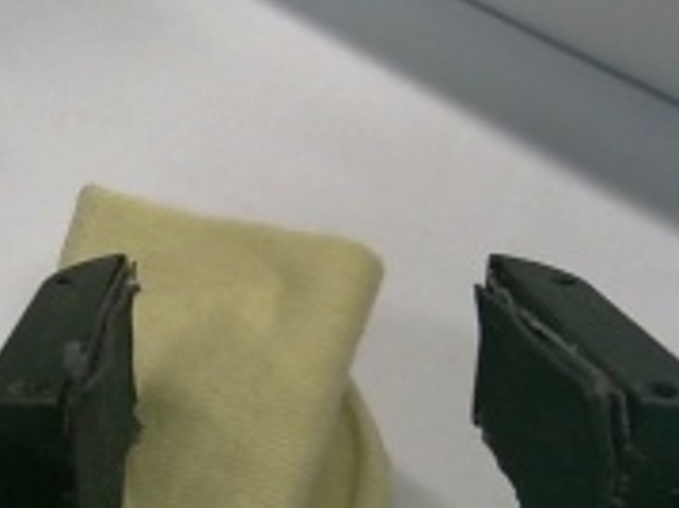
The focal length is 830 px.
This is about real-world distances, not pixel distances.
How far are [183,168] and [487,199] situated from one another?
65 mm

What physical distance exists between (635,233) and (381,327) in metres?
0.054

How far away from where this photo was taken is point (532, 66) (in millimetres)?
196

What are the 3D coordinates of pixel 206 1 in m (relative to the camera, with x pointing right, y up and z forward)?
(-0.035, 0.065, 0.213)

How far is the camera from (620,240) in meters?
0.169

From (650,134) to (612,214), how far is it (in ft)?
0.077

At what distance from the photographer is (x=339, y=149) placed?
18.3 cm

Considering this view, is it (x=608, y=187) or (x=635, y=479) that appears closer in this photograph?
(x=635, y=479)

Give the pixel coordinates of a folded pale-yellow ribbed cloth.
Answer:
(240, 445)

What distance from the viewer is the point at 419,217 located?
17.2cm

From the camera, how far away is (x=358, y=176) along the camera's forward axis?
7.05 inches

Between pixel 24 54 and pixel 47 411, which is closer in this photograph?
pixel 47 411

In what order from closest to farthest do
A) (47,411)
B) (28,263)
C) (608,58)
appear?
(47,411)
(28,263)
(608,58)

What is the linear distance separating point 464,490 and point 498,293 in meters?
0.054

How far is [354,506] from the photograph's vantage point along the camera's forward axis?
0.438ft

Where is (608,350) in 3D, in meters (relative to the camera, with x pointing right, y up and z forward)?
(0.025, -0.009, 0.082)

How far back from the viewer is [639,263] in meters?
0.165

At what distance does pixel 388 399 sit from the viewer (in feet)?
0.490
